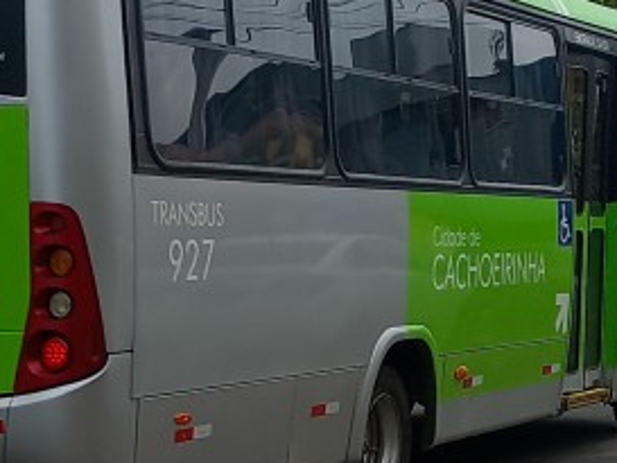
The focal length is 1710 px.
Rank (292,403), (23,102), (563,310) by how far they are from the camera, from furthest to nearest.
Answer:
(563,310) → (292,403) → (23,102)

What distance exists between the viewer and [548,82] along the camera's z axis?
12.0m

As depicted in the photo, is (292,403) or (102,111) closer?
(102,111)

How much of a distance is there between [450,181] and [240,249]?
2690mm

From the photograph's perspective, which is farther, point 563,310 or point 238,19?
point 563,310

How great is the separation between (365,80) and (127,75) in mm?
2356

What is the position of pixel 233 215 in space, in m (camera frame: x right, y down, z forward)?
(-0.35, -0.07, 7.97)

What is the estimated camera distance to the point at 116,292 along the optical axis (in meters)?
7.07

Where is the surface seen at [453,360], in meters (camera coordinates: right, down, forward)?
(0.87, 0.78, 10.44)

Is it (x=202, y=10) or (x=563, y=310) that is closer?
(x=202, y=10)

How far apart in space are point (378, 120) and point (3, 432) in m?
3.37

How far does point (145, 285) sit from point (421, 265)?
9.89ft

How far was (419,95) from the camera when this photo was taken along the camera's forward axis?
9969 millimetres

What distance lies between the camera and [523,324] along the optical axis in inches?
453

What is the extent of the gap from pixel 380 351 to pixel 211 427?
6.06 feet

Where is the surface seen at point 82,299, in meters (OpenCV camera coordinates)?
(-0.93, 0.28, 6.99)

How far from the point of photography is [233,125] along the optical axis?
8.06m

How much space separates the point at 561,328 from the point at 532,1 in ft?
7.61

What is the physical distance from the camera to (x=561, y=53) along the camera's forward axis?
1226 cm

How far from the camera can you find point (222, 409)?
7.88m

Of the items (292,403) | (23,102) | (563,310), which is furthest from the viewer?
(563,310)

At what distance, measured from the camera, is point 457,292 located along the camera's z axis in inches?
413

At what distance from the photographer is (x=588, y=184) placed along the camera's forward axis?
12796 mm
